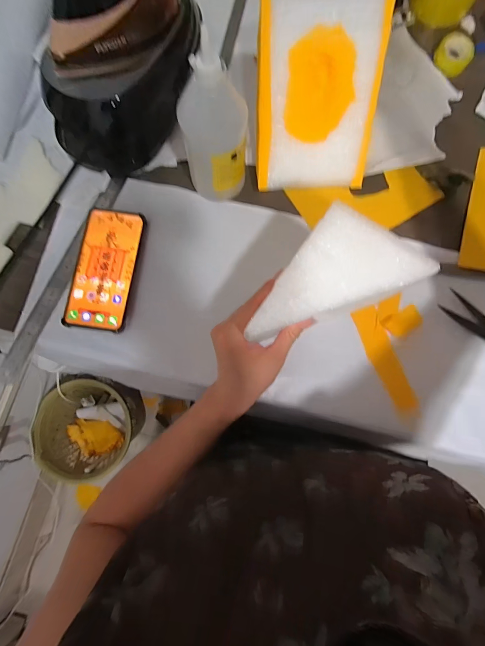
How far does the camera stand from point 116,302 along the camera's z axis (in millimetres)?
403

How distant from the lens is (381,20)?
33.5 cm

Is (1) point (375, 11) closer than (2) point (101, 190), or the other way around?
(1) point (375, 11)

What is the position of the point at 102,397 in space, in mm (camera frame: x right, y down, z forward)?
(-466, 250, 1042)

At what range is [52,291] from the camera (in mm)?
425

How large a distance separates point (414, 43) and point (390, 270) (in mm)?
473

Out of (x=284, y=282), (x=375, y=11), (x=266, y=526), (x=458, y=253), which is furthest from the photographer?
(x=458, y=253)

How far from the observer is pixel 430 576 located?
0.577 ft

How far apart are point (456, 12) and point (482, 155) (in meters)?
0.254

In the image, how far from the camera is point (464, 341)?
416mm

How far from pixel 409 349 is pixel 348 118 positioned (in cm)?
30.3

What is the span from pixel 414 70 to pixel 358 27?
21.5 cm

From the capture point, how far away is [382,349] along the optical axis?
41.5cm

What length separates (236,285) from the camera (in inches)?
16.98

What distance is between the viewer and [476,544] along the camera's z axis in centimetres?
18.2

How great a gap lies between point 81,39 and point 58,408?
874 mm

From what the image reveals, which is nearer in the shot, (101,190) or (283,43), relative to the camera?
(283,43)

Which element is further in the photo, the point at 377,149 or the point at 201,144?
the point at 377,149

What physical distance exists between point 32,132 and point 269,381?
1.610ft

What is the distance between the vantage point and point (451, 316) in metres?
0.418

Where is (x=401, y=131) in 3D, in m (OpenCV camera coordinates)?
(0.236, -0.284, 0.462)

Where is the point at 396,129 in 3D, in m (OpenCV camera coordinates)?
(0.227, -0.286, 0.462)

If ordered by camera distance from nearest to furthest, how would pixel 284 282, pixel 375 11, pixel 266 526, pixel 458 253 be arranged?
pixel 266 526 → pixel 284 282 → pixel 375 11 → pixel 458 253
